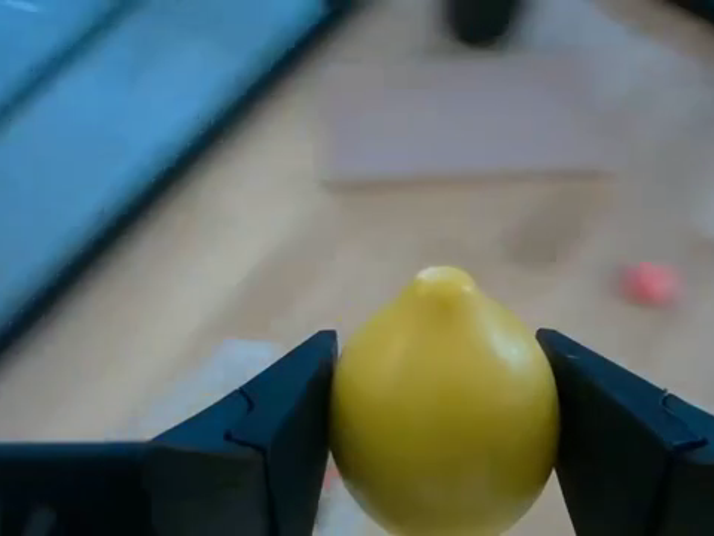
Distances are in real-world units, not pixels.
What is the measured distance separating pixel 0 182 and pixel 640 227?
0.548 metres

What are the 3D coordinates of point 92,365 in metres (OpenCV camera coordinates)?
(-0.200, 0.074, 0.380)

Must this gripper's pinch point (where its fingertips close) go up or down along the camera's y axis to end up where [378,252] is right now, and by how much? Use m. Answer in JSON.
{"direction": "up", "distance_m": 0.032}

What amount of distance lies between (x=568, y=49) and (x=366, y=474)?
43.4cm

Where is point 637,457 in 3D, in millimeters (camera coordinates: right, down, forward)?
(39, 26, 64)

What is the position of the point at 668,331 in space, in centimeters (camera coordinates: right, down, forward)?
(22.6, 4.6, 33.1)

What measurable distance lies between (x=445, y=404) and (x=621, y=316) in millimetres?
319

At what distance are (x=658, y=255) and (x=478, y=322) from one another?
13.43 inches

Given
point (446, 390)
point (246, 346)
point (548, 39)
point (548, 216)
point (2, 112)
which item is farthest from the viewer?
point (2, 112)

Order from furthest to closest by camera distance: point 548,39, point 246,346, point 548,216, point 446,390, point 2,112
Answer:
point 2,112
point 548,39
point 548,216
point 246,346
point 446,390

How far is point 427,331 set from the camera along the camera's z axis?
3.13 inches

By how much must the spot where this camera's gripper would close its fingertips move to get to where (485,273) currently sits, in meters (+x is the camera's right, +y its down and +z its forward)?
(0.080, -0.016, 0.255)

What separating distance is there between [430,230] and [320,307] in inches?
4.15

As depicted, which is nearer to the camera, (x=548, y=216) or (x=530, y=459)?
(x=530, y=459)

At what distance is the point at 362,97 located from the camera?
41.7 centimetres

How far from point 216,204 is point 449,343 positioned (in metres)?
0.366

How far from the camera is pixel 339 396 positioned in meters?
0.087

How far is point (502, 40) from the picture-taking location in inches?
16.30

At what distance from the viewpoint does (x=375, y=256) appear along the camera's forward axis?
379 mm

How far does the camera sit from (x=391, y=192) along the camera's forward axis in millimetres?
395

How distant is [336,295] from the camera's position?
14.69 inches

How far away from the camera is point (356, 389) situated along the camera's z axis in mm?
83

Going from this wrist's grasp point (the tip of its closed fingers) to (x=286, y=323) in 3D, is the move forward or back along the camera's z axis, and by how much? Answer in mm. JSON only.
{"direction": "forward", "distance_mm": 263}

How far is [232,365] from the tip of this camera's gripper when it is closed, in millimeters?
197

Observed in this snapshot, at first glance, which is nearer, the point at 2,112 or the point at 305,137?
the point at 305,137

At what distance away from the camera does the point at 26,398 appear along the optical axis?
1.241 feet

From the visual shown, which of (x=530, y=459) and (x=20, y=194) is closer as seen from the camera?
(x=530, y=459)
